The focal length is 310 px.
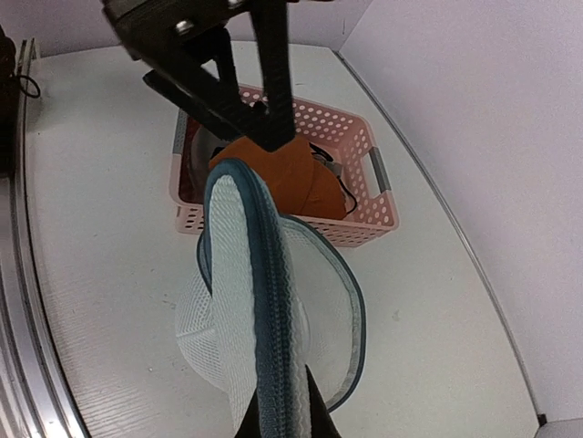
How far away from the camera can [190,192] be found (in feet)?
1.23

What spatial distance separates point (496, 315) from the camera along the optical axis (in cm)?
53.9

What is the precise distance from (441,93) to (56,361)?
80.3 cm

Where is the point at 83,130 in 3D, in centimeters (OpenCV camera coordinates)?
(-28.8, -12.8, 37.0)

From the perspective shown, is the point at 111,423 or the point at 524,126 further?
the point at 524,126

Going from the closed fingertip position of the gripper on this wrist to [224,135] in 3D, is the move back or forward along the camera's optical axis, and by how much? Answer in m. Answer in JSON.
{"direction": "forward", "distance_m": 0.116}

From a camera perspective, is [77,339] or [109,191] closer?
[77,339]

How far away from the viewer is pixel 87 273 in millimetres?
299

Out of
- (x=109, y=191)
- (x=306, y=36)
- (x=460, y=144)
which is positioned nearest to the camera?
(x=109, y=191)

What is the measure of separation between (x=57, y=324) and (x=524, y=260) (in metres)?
0.79

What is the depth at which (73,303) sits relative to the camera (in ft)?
0.91

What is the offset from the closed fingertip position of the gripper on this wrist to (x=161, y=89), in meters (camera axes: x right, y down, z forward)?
(-0.082, -0.137, 0.090)

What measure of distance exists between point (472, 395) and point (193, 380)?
46.6 cm

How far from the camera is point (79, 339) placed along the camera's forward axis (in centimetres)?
26.4

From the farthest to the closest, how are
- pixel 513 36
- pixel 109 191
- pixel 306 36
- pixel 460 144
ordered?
pixel 306 36, pixel 460 144, pixel 513 36, pixel 109 191

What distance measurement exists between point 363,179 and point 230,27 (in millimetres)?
427

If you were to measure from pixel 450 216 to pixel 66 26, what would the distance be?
33.64 inches

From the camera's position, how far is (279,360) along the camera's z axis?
0.234 ft

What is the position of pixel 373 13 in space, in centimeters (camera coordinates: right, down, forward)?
(22.6, -52.7, 66.0)

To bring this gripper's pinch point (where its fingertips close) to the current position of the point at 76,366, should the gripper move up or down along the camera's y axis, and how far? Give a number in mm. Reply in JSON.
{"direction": "down", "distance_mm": 101}

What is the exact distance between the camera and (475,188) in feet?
1.93

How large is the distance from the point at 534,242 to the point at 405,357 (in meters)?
0.38

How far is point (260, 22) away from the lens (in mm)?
104

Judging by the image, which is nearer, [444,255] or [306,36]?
[444,255]

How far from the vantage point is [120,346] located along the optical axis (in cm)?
28.1

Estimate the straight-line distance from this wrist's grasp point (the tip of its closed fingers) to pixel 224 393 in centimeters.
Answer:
25.6

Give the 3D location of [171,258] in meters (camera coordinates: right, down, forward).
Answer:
(-0.133, 0.046, 0.349)
